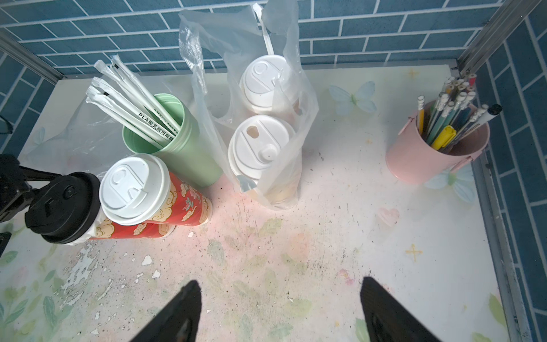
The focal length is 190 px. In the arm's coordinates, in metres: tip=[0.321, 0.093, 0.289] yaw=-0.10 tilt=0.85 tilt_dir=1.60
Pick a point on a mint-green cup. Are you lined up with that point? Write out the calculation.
Mint-green cup: pixel (191, 164)
Spot straight below the gripper: (299, 266)
Offset right in the picture: about -0.183 m
Offset up in the picture: about 0.159 m
Picture right, in the arm's axes = (cos(yaw), sin(yaw)) = (cos(-0.10), sin(-0.10)) = (0.995, -0.100)
Picture up, in the arm's axes = (-sin(yaw), cos(yaw)) = (0.100, 0.995)
Move = offset right * picture right + offset up * picture up = -0.183 * (0.995, -0.100) + 0.159 * (0.100, 0.995) = (-0.166, 0.177) m
New position = tip + move = (0.321, 0.093) + (-0.166, 0.177) = (0.155, 0.270) m
Distance to move = sqrt((-0.166)^2 + 0.177^2) = 0.243 m
Lined up (within 0.02 m)? 0.243 >= 0.02, so no
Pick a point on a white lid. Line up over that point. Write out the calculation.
White lid: pixel (134, 189)
Spot straight below the gripper: (299, 266)
Offset right in the picture: about -0.197 m
Offset up in the picture: about 0.087 m
Picture right, in the arm's axes = (cos(yaw), sin(yaw)) = (cos(-0.10), sin(-0.10)) = (0.995, -0.100)
Picture up, in the arm's axes = (-sin(yaw), cos(yaw)) = (0.100, 0.995)
Move = offset right * picture right + offset up * picture up = -0.197 * (0.995, -0.100) + 0.087 * (0.100, 0.995) = (-0.187, 0.106) m
New position = tip + move = (0.321, 0.093) + (-0.187, 0.106) = (0.134, 0.199) m
Distance to move = sqrt((-0.187)^2 + 0.106^2) = 0.215 m
Already lined up (within 0.02 m)? 0.215 >= 0.02, so no
